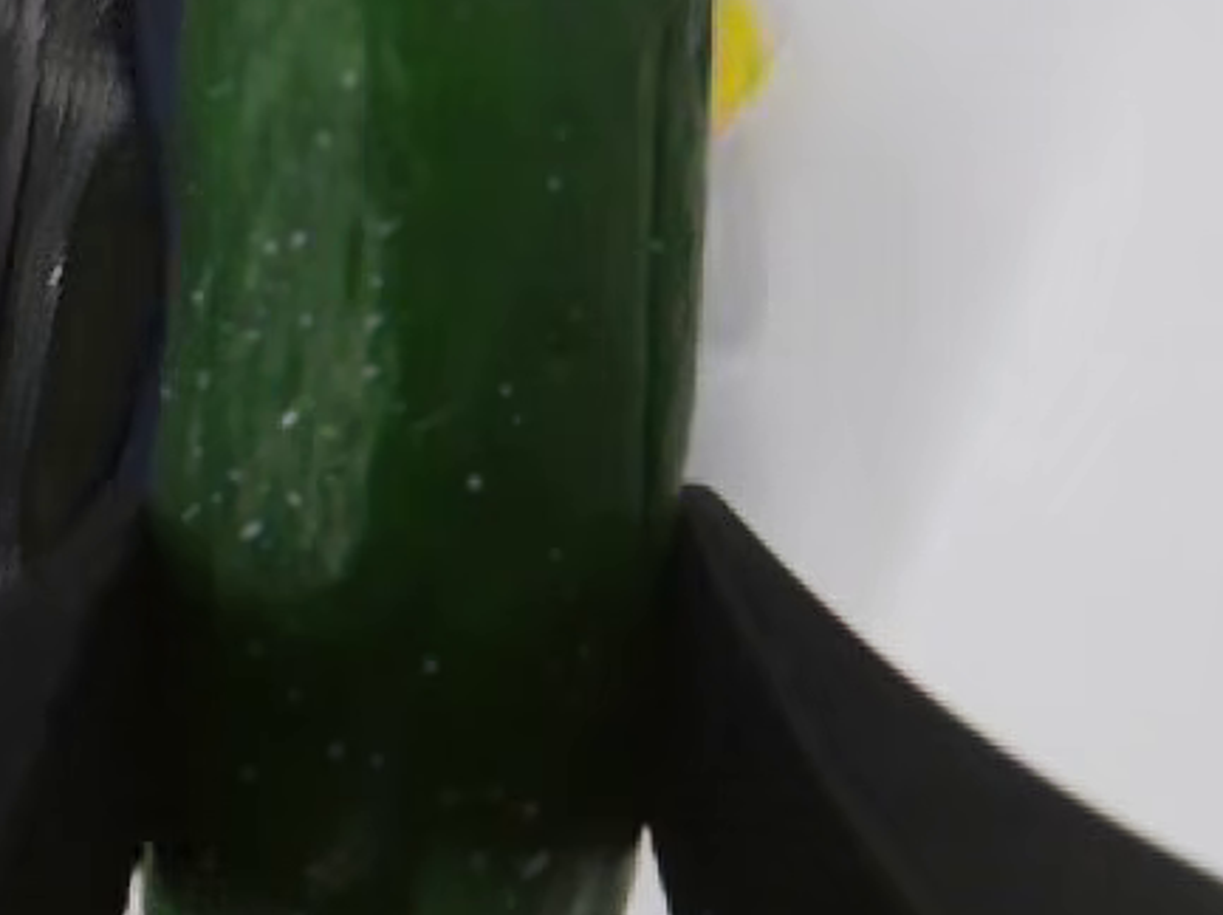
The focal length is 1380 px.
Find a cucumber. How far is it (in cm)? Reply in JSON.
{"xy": [427, 371], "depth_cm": 9.6}
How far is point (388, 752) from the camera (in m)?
0.098
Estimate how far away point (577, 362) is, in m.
0.099
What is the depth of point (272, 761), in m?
0.100
